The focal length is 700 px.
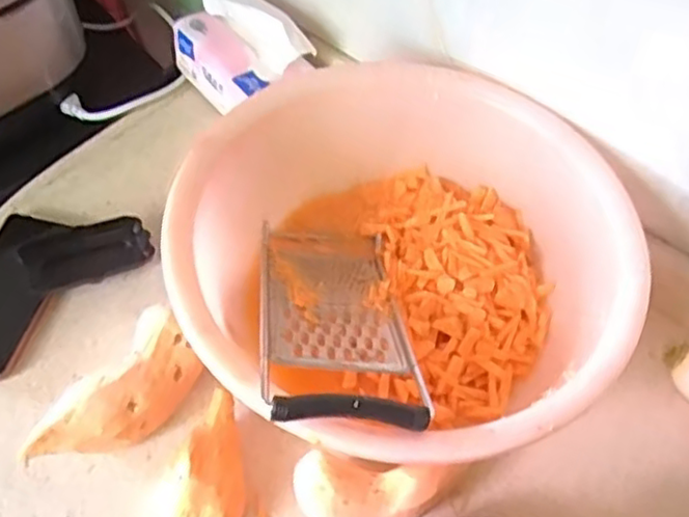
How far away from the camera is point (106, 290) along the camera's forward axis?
2.084 feet

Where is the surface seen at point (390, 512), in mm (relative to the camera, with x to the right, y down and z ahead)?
(33, 183, 501)

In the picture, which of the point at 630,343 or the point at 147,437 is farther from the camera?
the point at 147,437

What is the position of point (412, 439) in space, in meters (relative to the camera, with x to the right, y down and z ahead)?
(0.043, 0.115, 0.442)

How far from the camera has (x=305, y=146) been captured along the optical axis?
658 mm

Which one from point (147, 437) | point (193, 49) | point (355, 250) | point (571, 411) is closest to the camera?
point (571, 411)

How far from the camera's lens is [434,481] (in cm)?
51.1

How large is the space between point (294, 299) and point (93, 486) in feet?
0.691

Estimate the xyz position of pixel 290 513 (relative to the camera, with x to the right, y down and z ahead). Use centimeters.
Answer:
(-4.2, 19.5, 53.4)

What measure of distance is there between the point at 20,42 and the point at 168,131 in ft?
0.539

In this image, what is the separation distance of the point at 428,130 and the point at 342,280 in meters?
0.183

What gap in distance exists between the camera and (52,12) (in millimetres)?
710

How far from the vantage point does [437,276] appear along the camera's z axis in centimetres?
60.7

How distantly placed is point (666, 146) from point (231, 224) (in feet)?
1.267

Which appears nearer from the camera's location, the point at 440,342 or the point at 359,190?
the point at 440,342

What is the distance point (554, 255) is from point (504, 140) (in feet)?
0.376

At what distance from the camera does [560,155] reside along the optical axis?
599 millimetres

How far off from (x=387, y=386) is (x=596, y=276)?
194mm

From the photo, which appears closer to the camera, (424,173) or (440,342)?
(440,342)

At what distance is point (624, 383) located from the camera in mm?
613

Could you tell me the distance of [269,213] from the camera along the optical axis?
0.649 meters

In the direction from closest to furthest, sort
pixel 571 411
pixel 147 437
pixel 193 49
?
pixel 571 411
pixel 147 437
pixel 193 49

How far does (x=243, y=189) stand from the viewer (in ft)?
2.013
